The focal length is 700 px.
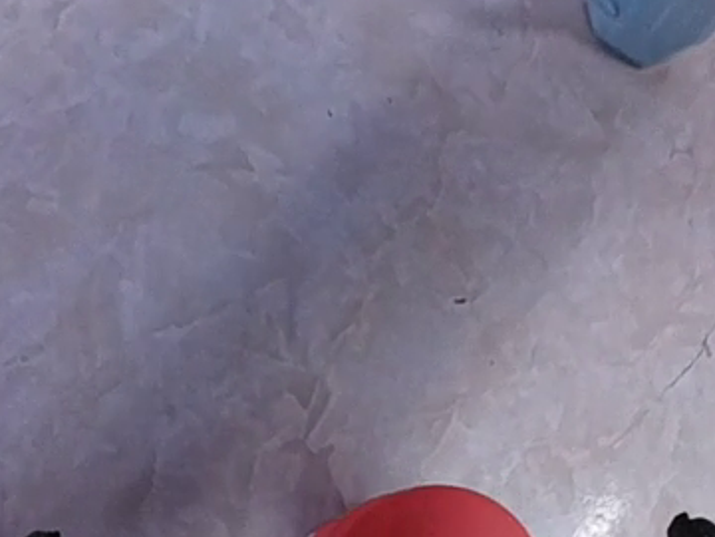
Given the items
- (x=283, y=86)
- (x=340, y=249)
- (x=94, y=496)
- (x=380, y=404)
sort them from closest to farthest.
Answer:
(x=94, y=496)
(x=380, y=404)
(x=340, y=249)
(x=283, y=86)

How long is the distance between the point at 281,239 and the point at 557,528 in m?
0.16

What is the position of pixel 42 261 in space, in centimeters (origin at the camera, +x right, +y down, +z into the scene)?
(-12.9, -0.2, 26.9)

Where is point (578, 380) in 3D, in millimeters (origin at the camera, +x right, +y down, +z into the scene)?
(92, 47, 281)

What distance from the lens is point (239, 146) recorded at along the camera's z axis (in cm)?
30.1

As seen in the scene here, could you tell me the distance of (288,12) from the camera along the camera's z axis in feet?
1.09

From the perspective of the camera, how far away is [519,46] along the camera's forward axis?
1.132 ft

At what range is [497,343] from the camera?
283mm

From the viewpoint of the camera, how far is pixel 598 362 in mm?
286

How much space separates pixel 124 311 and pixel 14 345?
0.155 feet

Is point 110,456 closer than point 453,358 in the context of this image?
Yes

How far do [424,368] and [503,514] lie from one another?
12.4 cm

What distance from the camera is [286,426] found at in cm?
25.9

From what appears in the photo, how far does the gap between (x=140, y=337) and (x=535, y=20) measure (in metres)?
0.26

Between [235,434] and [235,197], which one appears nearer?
[235,434]

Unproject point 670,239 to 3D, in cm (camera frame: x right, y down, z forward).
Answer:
(15.0, -1.2, 31.4)

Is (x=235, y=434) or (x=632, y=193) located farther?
(x=632, y=193)

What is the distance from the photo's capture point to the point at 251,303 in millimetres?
276

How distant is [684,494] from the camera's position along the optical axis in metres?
0.27

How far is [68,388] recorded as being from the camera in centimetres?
25.2

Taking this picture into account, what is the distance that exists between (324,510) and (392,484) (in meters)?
0.03

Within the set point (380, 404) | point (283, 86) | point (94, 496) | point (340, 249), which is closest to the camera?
point (94, 496)

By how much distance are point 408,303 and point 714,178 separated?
0.597ft
